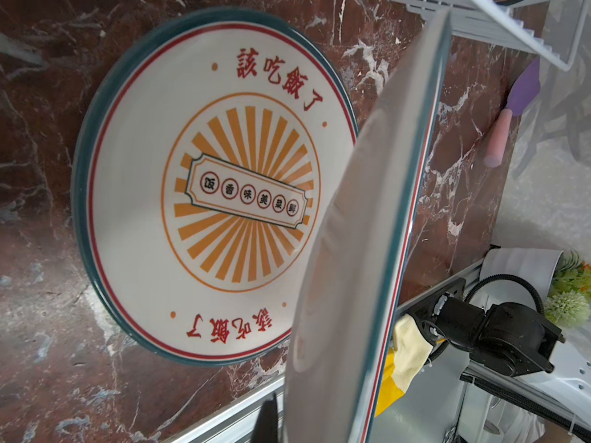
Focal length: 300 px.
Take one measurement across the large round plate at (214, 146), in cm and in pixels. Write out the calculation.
Real size ~ 17.8 cm
Edge pixels: (145, 346), (260, 13)
Size in pixels = sqrt((260 - 145)**2 + (346 - 13)**2) = 352 px
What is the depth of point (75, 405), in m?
0.175
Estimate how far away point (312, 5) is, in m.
0.212
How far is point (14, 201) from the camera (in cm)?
13.5
